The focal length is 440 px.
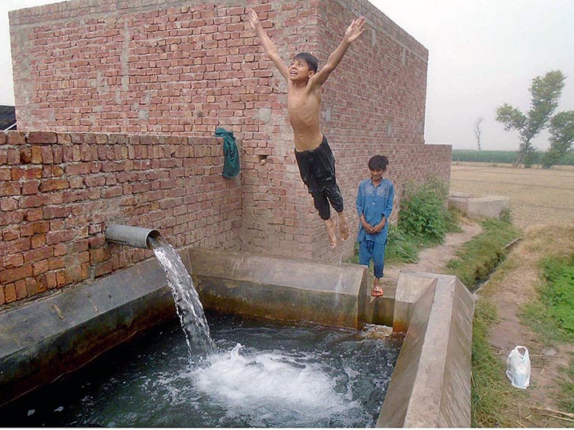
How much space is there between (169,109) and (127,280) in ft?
10.2

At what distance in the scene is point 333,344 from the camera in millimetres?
3672

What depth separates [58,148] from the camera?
3.34m

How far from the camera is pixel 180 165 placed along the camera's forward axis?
4714mm

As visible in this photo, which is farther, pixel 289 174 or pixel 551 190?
pixel 551 190

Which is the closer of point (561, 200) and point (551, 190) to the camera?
point (561, 200)

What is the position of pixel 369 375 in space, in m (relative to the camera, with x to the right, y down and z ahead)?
(0.62, 1.19, 3.29)

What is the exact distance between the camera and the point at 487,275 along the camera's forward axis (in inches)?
312

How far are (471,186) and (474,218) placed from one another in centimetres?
1315

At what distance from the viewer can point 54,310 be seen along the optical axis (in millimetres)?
3234

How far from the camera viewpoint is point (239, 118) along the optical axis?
228 inches

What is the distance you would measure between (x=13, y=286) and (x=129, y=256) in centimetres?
114

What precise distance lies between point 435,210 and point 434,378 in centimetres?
813

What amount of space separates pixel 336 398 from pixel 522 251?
697 cm

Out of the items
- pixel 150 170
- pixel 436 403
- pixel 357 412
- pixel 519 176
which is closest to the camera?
pixel 436 403

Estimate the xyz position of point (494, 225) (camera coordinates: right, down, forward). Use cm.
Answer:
(549, 28, 1180)

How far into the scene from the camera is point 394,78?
8.51 meters

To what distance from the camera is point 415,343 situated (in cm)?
283

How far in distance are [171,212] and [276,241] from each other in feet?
5.55

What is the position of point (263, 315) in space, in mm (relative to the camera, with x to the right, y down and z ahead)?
(-225, 955, 4160)

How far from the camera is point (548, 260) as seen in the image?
748 centimetres

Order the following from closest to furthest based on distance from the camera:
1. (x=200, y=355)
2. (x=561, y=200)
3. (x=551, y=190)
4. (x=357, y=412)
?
(x=357, y=412)
(x=200, y=355)
(x=561, y=200)
(x=551, y=190)
